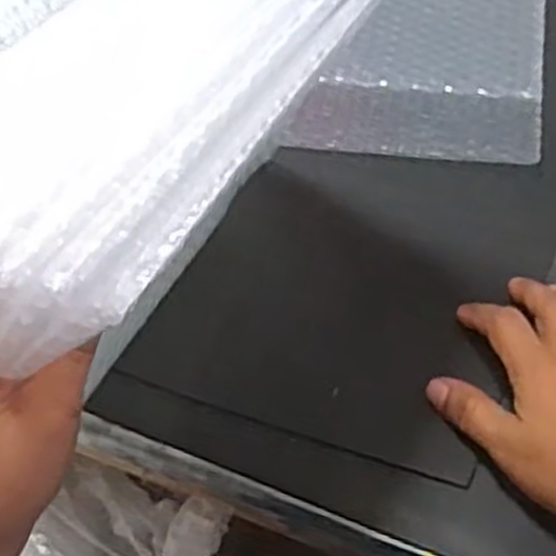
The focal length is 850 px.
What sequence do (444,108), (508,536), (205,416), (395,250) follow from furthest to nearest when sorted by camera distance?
1. (444,108)
2. (395,250)
3. (205,416)
4. (508,536)

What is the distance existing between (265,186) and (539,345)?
20.4 centimetres

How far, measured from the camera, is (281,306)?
0.48m

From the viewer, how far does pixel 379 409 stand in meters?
0.44

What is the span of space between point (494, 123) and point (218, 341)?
23.3 centimetres

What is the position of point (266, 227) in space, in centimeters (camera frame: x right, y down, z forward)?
(-0.6, -3.0, 51.1)

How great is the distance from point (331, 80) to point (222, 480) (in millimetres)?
287

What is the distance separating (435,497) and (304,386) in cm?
8.7

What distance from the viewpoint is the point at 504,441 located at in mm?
393

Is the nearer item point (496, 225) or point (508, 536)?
point (508, 536)

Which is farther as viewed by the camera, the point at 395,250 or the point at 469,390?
the point at 395,250

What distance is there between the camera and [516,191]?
1.681ft

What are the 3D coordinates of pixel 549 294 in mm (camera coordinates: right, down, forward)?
(144, 9, 441)

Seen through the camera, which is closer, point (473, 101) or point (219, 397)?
point (219, 397)

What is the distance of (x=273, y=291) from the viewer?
0.49 m

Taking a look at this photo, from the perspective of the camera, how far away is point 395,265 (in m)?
0.49

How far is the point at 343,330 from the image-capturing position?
18.58 inches

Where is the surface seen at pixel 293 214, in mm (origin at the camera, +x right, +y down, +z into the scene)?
(10, -39, 518)

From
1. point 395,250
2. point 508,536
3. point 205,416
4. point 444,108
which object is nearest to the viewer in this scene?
point 508,536

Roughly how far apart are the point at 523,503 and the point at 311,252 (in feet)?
0.61

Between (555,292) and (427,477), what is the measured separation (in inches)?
4.66

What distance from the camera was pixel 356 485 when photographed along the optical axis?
0.42 metres

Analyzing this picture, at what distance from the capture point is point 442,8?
0.62 meters
